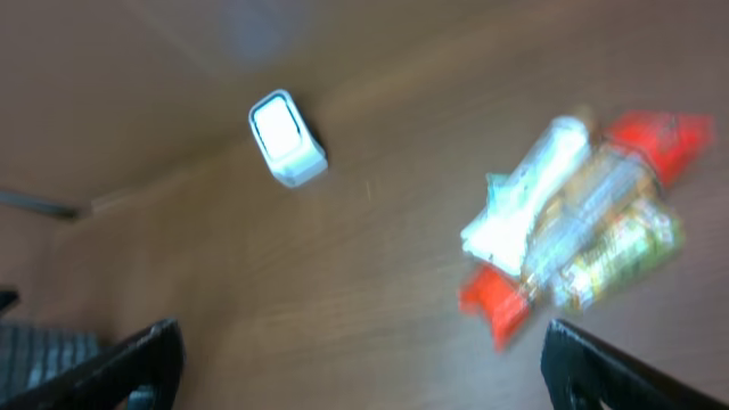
The surface at (x=576, y=68) has a depth from the camera of 51.6 centimeters.
From the viewpoint of this photo, the surface at (x=497, y=138) is 53.3 centimeters away.
The surface at (x=672, y=64) sits 46.3 centimeters from the camera.
